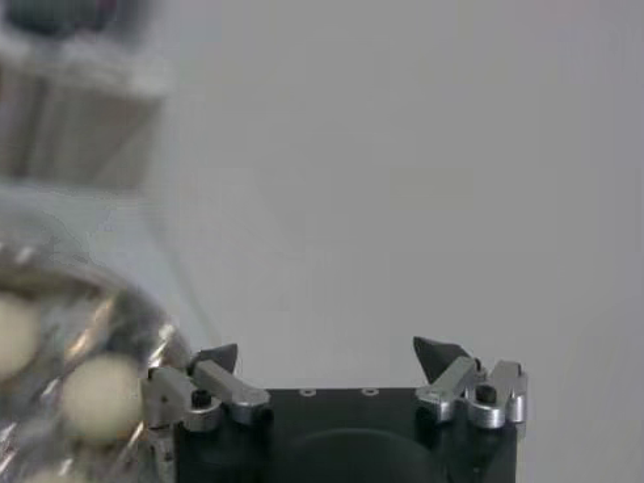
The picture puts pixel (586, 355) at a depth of 14 inches.
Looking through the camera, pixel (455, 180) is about 17 inches away.
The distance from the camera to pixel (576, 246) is 14 inches.
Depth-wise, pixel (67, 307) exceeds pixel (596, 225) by 3 inches.
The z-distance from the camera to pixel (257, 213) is 25 inches.
